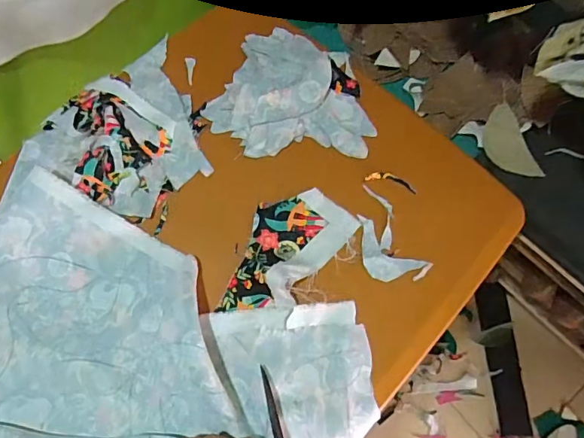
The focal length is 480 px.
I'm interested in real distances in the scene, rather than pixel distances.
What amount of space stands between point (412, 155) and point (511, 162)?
0.19m

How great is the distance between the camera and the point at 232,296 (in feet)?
1.62

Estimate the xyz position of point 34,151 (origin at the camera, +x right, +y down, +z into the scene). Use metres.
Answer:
(-0.300, -0.079, 0.543)

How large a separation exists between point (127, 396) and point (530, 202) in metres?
0.60

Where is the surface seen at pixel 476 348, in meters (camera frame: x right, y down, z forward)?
(0.447, 0.313, 1.194)

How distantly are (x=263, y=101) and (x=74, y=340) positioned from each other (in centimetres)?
33.5

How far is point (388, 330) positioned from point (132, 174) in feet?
1.07

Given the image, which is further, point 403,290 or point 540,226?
point 540,226

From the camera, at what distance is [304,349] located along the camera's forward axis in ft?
1.55

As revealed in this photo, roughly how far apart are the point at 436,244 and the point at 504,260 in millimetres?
430

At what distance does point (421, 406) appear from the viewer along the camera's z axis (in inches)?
45.08

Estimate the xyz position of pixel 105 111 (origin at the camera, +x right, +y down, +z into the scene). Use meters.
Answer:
(-0.221, -0.128, 0.556)

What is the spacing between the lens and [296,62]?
589 mm

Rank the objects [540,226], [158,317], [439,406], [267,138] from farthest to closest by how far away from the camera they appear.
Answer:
1. [439,406]
2. [540,226]
3. [267,138]
4. [158,317]

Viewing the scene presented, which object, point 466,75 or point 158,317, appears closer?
point 158,317

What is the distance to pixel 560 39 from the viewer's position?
0.47m

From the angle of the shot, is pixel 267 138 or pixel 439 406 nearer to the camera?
pixel 267 138

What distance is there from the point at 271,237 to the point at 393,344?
0.17 metres

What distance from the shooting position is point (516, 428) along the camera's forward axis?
3.714ft

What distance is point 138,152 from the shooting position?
1.774ft

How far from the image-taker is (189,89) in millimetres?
590

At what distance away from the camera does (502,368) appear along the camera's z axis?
117.2 cm

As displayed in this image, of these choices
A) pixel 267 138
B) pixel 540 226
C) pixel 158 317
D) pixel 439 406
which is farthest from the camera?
pixel 439 406
